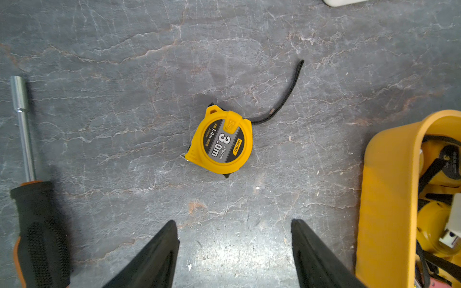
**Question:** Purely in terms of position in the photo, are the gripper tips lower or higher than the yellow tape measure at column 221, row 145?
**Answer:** lower

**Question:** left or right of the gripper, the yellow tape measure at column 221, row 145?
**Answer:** left

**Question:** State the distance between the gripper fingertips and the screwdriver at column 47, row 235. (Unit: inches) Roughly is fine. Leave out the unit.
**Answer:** 7

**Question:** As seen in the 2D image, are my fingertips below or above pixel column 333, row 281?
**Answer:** above

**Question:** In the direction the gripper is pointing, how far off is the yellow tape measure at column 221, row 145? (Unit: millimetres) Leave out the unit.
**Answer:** 75

